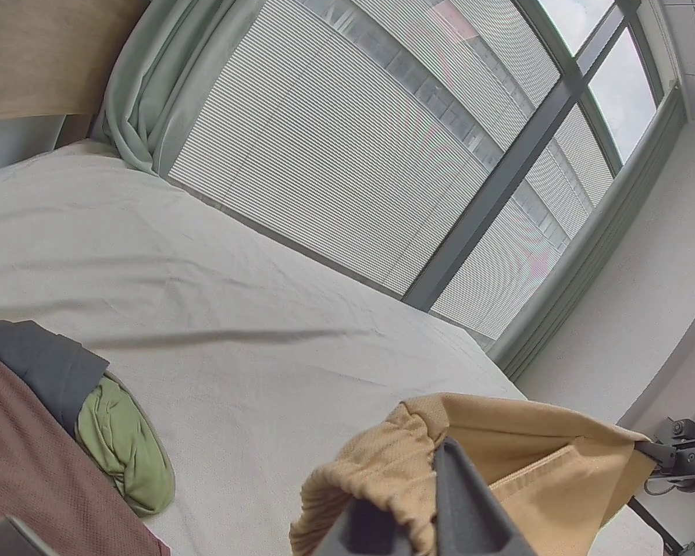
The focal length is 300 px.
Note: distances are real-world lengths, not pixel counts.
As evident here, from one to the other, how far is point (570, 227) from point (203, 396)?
2114 mm

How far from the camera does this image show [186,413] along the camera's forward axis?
35.6cm

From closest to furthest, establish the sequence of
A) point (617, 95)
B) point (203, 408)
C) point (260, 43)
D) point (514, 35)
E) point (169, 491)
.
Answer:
point (169, 491) → point (203, 408) → point (260, 43) → point (514, 35) → point (617, 95)

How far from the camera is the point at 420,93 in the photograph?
45.23 inches

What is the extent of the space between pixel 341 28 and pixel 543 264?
5.688 feet

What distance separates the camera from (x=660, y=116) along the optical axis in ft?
4.080

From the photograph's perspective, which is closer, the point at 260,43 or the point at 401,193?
the point at 260,43

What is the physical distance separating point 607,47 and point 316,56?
1.681 metres

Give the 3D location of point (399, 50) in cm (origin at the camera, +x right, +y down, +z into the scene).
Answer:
(16.8, -92.7, 103.8)

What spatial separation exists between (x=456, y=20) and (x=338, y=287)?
1.259m

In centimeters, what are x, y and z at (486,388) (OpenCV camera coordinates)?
(51.2, 42.6, 101.6)

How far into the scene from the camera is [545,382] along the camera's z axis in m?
1.773

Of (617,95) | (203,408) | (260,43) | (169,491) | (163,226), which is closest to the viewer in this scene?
(169,491)

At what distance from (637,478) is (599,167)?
7.009 feet

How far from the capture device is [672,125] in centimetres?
128.4

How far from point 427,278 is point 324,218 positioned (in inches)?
25.06

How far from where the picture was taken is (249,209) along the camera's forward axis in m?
1.189

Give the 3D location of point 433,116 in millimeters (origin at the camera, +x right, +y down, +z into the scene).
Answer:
(358, -727, 1210)

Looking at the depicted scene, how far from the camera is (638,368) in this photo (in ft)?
4.197

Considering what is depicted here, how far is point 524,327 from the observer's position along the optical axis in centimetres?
169.8

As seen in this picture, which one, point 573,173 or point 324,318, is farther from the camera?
point 573,173

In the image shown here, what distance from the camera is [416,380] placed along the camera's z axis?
0.793m

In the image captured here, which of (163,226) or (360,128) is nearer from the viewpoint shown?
(163,226)
